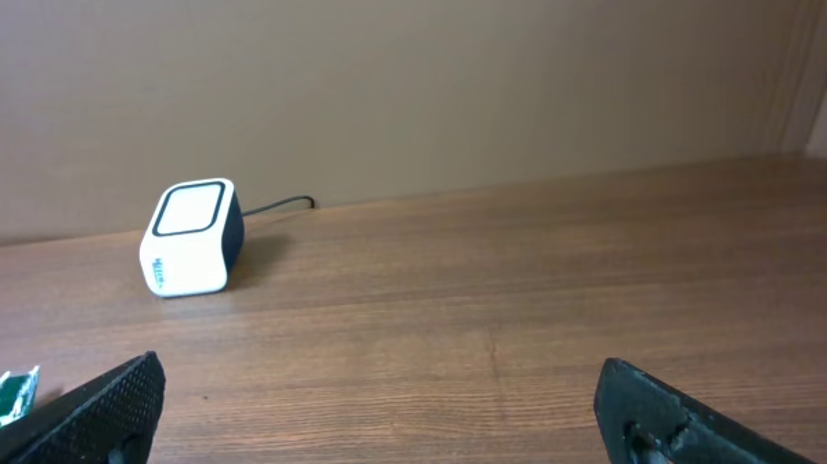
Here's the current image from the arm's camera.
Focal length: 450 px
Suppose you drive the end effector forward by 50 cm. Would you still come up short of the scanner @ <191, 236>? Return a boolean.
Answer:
false
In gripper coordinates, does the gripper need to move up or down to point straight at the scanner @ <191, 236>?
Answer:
down
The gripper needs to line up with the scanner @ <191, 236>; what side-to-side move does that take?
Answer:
left 7.8 in
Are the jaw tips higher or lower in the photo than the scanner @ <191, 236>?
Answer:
lower
